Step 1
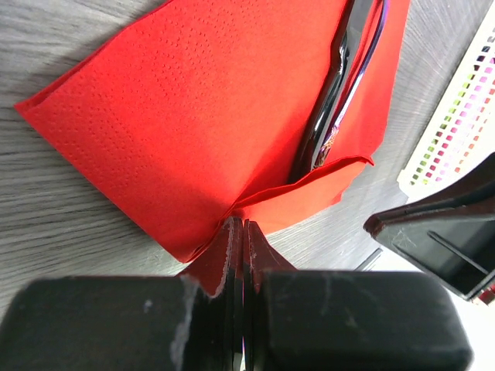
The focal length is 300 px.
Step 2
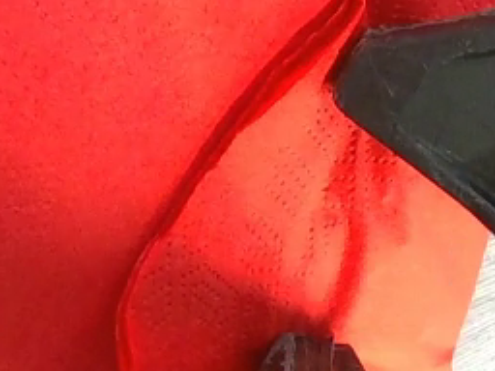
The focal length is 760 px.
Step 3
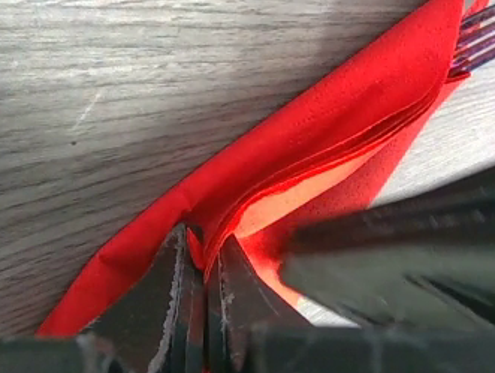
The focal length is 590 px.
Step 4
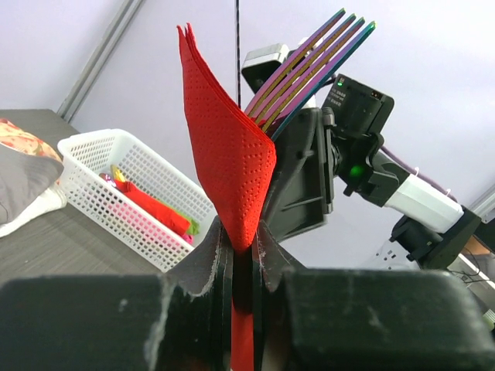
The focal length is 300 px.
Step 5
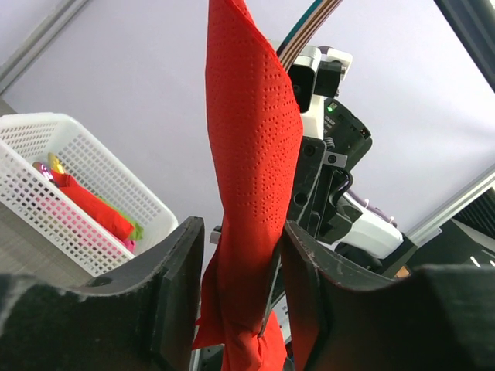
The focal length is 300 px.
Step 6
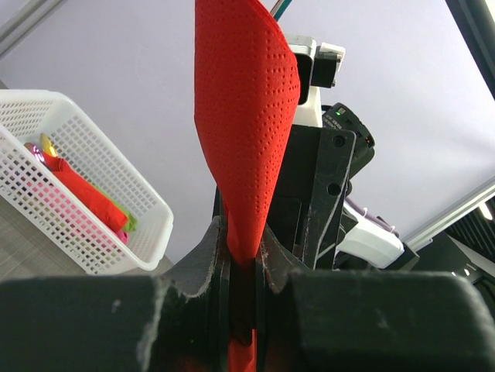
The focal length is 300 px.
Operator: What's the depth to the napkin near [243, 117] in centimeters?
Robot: around 8.4 centimetres
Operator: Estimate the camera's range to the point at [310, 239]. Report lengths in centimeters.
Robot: around 17.6 centimetres
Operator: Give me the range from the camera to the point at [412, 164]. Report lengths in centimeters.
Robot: around 81.2 centimetres
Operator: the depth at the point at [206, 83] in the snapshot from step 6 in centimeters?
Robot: around 8.5 centimetres
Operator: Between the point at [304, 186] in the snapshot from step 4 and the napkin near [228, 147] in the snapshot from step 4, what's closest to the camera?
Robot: the napkin near [228, 147] in the snapshot from step 4
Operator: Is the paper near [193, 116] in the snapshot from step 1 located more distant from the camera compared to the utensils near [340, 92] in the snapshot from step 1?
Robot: no
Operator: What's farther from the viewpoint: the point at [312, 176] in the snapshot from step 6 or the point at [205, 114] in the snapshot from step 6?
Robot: the point at [312, 176] in the snapshot from step 6
